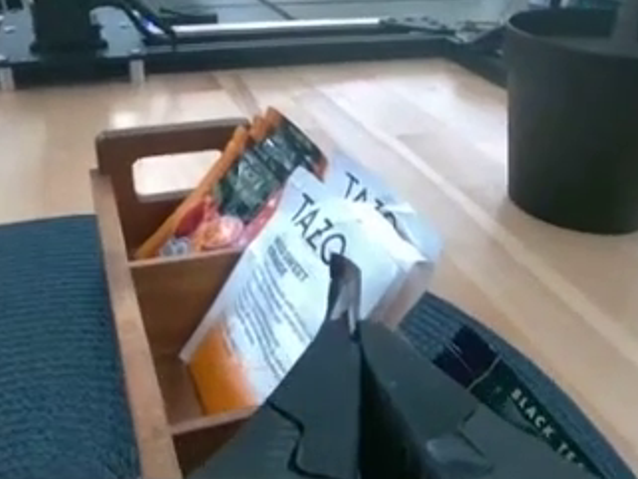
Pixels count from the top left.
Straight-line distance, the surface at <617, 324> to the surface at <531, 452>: 24.3 cm.
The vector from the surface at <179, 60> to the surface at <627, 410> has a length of 47.4 cm.
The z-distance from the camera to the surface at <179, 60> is 58.1 cm.
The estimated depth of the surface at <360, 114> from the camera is 50.7 cm.
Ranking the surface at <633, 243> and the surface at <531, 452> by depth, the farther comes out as the surface at <633, 243>.
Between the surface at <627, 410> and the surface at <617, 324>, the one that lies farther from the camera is the surface at <617, 324>.
